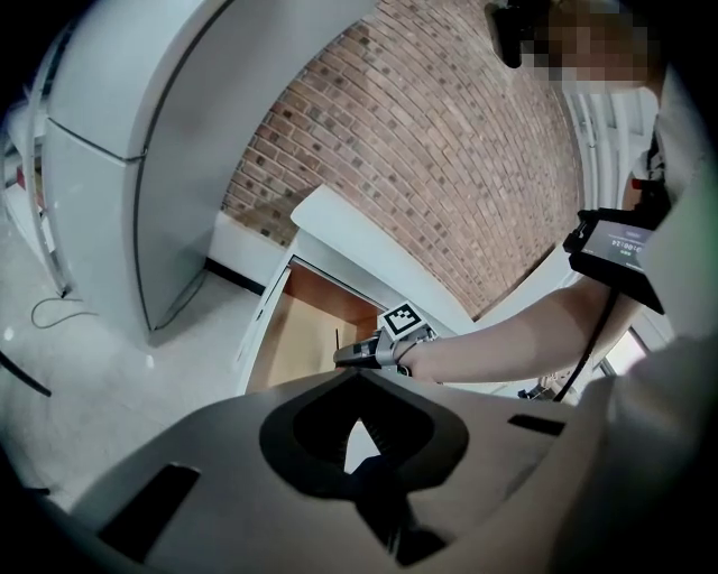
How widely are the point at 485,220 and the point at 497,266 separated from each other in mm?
483

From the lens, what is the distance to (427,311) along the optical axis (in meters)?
0.382

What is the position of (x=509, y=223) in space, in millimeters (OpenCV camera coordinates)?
(1073, -449, 904)

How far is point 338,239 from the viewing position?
278 millimetres

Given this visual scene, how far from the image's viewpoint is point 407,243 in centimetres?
93.9

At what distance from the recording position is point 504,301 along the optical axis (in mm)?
1302

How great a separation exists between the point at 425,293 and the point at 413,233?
533 mm

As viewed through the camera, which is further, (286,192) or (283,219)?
(283,219)

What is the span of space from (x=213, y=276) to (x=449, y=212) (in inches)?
54.54

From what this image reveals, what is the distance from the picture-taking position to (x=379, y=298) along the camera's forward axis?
0.419 m

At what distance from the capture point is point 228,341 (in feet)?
2.185

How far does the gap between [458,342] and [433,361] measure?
4.7 centimetres

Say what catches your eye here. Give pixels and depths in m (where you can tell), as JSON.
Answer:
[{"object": "brick wall", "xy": [449, 146], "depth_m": 0.618}, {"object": "white cabinet", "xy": [134, 158]}, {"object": "drawer", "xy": [294, 338], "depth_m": 0.390}]

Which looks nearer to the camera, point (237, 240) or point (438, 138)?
point (438, 138)

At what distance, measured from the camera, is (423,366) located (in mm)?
238

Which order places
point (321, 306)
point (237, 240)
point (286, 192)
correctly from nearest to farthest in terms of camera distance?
point (321, 306) → point (286, 192) → point (237, 240)

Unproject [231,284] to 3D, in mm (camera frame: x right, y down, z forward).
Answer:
(-723, -20, 856)

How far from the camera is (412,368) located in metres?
0.249
